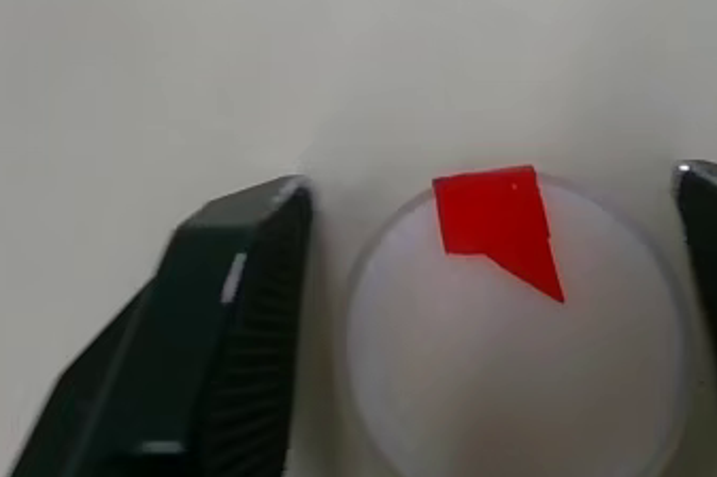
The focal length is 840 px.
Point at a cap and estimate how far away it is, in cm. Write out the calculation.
Position in the image: (515, 354)
Opposite edges: (402, 474), (640, 236)
Size in pixels = sqrt((640 - 402)^2 + (474 - 236)^2) = 337 px
Physical size: about 3.7 cm
Distance from the camera = focal length * physical size / size in pixels = 840 * 3.7 / 337 = 9.2 cm
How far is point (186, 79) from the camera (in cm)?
11.3
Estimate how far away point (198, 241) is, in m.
0.07
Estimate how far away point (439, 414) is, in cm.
8.7
